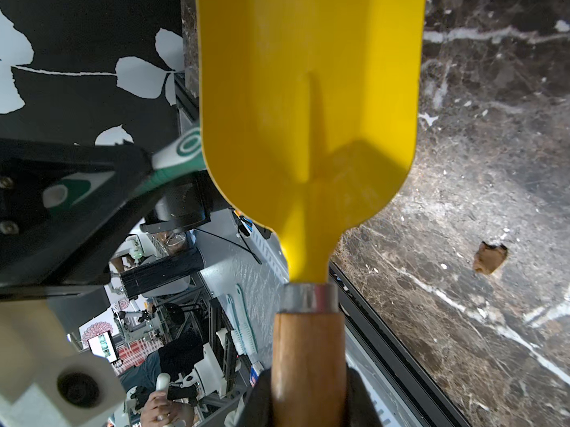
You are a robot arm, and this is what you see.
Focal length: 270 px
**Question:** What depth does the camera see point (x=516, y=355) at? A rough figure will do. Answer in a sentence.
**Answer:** The distance between the lens and point (x=516, y=355) is 7 in.

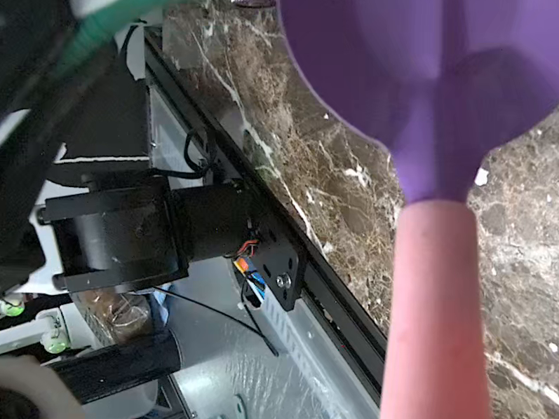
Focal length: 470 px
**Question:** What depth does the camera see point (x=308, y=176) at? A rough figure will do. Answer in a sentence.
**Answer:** The distance between the lens and point (x=308, y=176) is 15 in.

